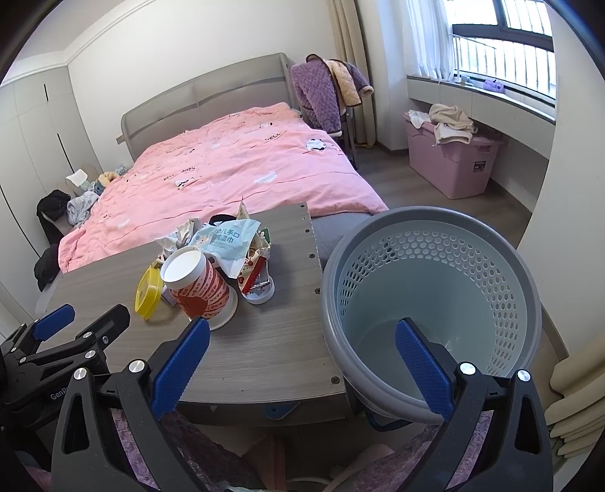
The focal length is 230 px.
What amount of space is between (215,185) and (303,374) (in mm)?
747

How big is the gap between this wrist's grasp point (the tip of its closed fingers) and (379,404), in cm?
10.1

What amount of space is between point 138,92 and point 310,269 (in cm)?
282.3

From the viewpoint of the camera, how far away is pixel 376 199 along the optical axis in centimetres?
59.8

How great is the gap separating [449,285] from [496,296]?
0.095 meters

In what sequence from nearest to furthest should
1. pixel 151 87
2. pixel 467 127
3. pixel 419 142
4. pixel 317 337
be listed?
pixel 317 337 → pixel 467 127 → pixel 419 142 → pixel 151 87

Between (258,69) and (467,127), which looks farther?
(258,69)

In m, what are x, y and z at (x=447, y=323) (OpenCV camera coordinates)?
(0.257, 0.125, 0.343)

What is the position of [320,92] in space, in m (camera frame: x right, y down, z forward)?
(0.107, -1.008, 1.198)

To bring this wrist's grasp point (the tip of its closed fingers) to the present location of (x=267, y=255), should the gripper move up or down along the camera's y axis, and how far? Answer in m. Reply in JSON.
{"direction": "up", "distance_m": 0.035}

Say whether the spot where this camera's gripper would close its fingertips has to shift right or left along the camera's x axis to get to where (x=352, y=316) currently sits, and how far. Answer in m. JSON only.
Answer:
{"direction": "right", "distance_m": 0.072}

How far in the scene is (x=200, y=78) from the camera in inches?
63.59

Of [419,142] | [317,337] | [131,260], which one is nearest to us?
[317,337]

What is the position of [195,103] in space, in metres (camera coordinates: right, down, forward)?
(-1.053, -1.471, 1.740)

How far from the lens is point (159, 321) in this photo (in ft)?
0.875

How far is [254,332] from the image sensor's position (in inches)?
9.35

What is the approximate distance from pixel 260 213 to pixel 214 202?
349 mm

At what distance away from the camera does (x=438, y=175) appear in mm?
1342

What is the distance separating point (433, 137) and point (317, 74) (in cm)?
84.7

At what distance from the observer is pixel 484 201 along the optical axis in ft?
4.056

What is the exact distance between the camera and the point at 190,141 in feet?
5.465

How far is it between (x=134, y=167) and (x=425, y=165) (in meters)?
2.512

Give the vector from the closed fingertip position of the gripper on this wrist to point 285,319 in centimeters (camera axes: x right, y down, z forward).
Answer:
(-2.0, 3.5, 11.5)

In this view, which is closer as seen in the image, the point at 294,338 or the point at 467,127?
the point at 294,338

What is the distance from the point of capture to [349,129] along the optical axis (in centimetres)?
161.0

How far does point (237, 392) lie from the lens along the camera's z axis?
0.623 feet
